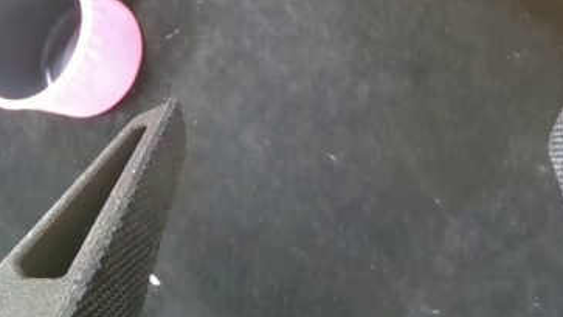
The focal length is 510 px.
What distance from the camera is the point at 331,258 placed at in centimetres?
27.3

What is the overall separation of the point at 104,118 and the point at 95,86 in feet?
0.128

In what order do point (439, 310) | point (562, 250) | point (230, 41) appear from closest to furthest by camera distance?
1. point (562, 250)
2. point (439, 310)
3. point (230, 41)

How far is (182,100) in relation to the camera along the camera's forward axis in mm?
315

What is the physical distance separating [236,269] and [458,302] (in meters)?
0.123

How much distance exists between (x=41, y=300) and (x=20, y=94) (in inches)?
10.97

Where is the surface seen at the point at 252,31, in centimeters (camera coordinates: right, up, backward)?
(-1.7, 7.5, -30.0)

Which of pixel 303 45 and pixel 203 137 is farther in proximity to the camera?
pixel 203 137

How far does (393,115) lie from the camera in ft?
0.869

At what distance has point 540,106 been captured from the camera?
23.7 cm

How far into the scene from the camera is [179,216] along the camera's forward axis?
1.019ft

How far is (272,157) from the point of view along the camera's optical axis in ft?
0.950

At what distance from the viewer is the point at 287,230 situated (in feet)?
0.930

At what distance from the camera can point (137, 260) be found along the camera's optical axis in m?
0.098

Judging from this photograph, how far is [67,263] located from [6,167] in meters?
0.312

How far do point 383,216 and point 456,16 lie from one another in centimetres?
11.2

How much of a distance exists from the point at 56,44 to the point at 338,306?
0.838ft

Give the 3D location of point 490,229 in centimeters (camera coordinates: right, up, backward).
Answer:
(10.4, -3.5, -24.2)

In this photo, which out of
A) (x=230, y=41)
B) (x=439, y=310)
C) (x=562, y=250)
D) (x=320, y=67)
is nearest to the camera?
(x=562, y=250)

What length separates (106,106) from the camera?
324 millimetres

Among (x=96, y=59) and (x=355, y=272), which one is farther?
(x=96, y=59)

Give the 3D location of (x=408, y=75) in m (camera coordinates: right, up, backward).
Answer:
(0.068, 0.044, -0.263)

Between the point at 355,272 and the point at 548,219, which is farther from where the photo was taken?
the point at 355,272
